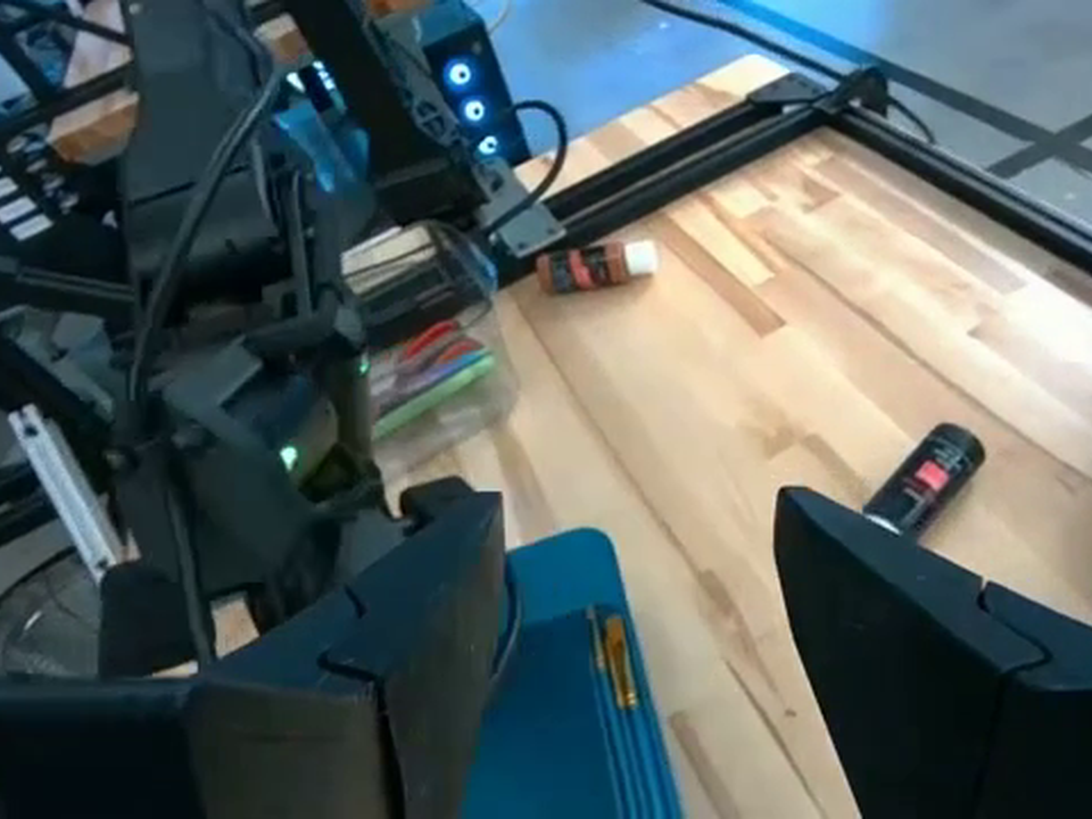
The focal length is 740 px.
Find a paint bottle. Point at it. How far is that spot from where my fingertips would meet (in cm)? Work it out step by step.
Where the fingertips would meet: at (657, 529), depth ~ 10.9 cm
Paint bottle: at (601, 265), depth ~ 63.7 cm
Ahead = object depth - fingertip depth = 63.7 - 10.9 = 52.8 cm
Right of the fingertips ~ 0.3 cm
Down from the fingertips ~ -13.7 cm
Straight-line distance = sqrt(ahead**2 + right**2 + down**2) = sqrt(52.8**2 + 0.3**2 + (-13.7)**2) = 54.5 cm
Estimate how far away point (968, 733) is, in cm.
6.4
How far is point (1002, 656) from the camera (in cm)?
6.1
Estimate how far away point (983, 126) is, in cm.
199.6
